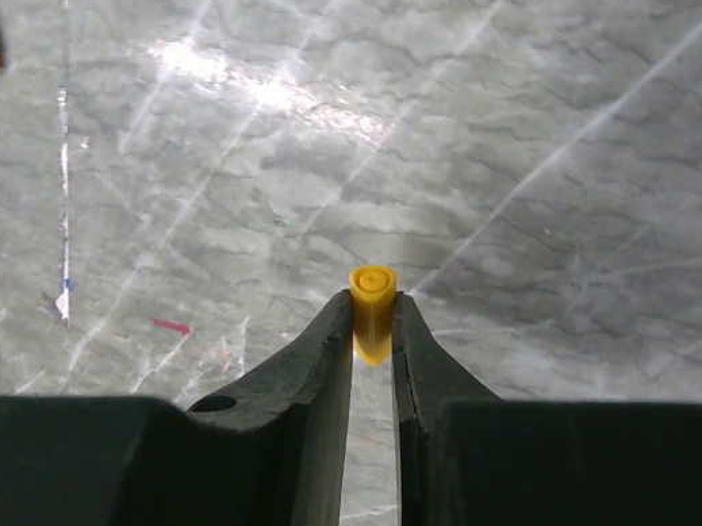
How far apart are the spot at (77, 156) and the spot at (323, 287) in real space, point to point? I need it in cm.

Close to 9.7 centimetres.

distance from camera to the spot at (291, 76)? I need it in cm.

About 15.5 centimetres.

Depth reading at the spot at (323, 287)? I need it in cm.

18.7 centimetres, roughly.

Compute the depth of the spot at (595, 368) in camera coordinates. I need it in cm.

17.1 centimetres or so.

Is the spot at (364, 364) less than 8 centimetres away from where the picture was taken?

No

